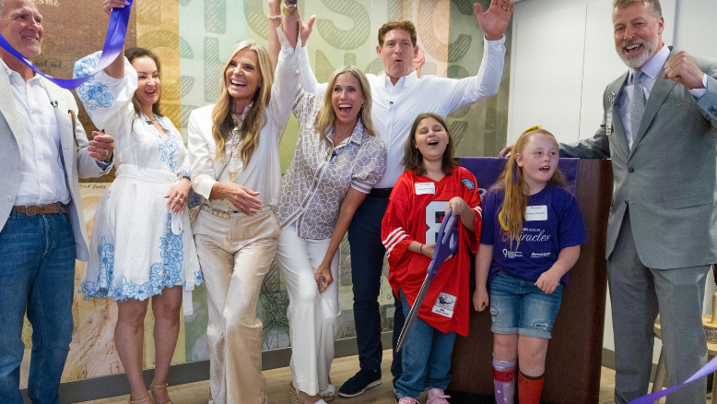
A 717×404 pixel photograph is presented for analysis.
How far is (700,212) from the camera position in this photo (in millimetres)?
2248

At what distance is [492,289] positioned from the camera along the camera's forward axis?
2.61m

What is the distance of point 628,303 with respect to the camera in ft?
8.08

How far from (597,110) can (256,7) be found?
2.51 meters

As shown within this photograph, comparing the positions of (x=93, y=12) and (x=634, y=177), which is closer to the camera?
(x=634, y=177)

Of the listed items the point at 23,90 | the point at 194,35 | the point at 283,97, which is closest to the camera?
the point at 23,90

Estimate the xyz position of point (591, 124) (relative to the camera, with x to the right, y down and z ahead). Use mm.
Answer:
(1715, -568, 3893)

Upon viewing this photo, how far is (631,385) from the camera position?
247cm

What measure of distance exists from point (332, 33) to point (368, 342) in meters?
2.07

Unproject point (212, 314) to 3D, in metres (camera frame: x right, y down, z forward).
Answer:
(-0.73, 0.56, 2.59)

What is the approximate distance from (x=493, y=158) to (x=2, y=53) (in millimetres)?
2328

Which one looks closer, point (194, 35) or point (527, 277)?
point (527, 277)

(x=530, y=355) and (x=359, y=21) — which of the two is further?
(x=359, y=21)

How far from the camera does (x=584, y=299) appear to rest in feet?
8.74

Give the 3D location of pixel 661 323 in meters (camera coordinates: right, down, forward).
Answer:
(1.33, 0.53, 2.34)

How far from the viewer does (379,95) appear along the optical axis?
3116 mm

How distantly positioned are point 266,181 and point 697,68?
6.29 ft

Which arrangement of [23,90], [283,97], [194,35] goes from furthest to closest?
1. [194,35]
2. [283,97]
3. [23,90]

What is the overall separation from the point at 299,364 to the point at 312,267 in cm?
51

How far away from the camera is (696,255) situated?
2.24 m

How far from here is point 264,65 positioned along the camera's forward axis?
105 inches

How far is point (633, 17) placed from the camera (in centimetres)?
235

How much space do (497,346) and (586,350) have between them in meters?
0.47
